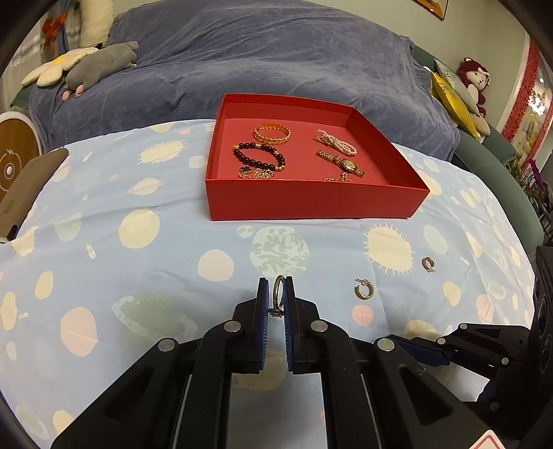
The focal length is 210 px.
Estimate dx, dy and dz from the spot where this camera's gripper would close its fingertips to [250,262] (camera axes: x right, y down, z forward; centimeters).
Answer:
(-2.2, -1.0, 4.4)

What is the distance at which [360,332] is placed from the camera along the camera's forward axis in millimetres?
149

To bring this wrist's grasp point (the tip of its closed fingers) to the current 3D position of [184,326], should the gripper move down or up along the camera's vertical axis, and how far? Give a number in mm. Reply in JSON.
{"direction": "down", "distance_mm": 33}

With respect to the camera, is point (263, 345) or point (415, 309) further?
point (415, 309)

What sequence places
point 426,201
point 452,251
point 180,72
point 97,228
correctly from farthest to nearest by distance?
point 180,72 → point 426,201 → point 452,251 → point 97,228

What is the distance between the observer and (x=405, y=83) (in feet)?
2.87

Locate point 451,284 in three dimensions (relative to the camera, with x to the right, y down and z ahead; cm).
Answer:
(21.0, 6.3, 18.9)

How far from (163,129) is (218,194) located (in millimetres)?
227

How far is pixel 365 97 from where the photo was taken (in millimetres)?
693

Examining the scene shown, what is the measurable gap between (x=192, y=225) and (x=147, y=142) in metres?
0.19

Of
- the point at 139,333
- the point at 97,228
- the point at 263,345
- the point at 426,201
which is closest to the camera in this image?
the point at 263,345

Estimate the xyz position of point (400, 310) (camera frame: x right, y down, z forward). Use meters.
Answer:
(0.112, 0.072, 0.164)

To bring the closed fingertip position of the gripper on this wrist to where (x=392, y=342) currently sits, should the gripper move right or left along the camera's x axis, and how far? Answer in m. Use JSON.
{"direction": "right", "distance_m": 0.043}

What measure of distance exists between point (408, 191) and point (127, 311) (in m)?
0.29

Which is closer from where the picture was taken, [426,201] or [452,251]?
[452,251]

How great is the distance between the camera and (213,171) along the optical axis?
204 millimetres

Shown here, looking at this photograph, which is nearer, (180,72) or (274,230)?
(274,230)

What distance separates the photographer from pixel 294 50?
78.6 centimetres

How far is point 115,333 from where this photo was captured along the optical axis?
0.374ft

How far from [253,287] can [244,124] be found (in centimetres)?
27.6

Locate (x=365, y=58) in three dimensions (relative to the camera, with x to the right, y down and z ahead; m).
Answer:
(0.507, -1.011, 0.857)

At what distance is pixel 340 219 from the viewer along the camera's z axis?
0.22 meters

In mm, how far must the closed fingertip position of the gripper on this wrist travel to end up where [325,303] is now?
54

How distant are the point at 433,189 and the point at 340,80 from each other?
70.0 centimetres

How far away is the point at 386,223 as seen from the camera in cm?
22.6

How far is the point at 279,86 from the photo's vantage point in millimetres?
627

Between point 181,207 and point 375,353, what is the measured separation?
199 millimetres
